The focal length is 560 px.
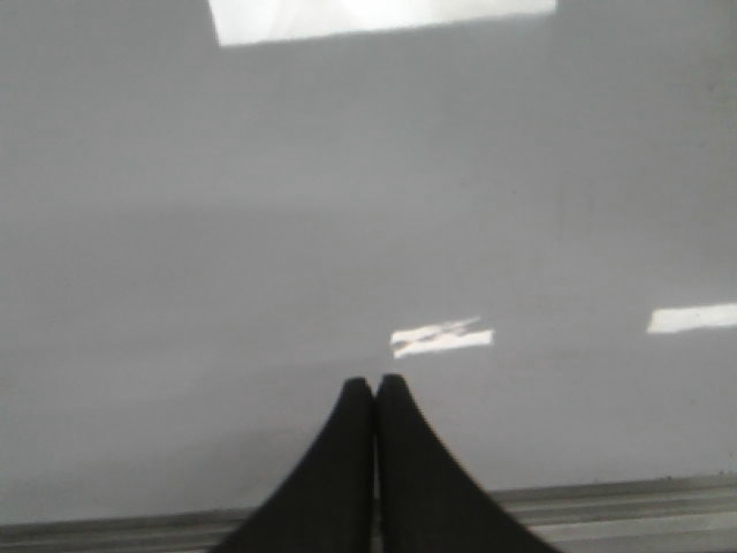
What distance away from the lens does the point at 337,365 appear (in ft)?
0.609

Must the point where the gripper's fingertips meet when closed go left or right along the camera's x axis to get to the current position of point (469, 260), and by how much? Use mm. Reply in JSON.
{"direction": "right", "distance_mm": 30}

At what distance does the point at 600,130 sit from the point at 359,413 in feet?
0.437

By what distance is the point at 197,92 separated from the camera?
18.0 centimetres

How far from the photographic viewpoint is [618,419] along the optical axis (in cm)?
18.8

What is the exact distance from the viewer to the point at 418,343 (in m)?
0.185

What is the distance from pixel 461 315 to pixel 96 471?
0.431ft

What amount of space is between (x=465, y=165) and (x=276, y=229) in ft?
0.207

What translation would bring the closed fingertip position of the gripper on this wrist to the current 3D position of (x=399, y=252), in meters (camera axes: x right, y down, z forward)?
(0.008, -0.035, 0.060)

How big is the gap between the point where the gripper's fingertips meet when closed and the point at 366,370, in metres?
0.069

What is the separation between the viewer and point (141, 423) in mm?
187

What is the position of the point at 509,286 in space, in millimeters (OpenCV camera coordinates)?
(44, 7, 181)

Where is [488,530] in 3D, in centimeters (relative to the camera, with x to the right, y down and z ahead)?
(1.3, 3.0, 6.4)

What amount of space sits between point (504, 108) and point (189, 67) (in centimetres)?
10.2

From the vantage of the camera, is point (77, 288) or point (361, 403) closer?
point (361, 403)

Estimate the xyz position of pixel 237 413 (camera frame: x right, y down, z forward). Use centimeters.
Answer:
(-4.5, 4.9, 18.8)

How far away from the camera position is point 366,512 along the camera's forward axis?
0.075m

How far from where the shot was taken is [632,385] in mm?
188

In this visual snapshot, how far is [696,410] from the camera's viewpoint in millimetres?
188

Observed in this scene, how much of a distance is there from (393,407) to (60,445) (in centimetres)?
14.3

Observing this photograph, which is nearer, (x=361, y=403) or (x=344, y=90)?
(x=361, y=403)

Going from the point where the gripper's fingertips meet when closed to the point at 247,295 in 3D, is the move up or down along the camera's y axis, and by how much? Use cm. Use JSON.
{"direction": "up", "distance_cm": 2.2}

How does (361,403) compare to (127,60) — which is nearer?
(361,403)

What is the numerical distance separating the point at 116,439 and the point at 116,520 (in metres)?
0.029

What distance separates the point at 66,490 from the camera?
189mm
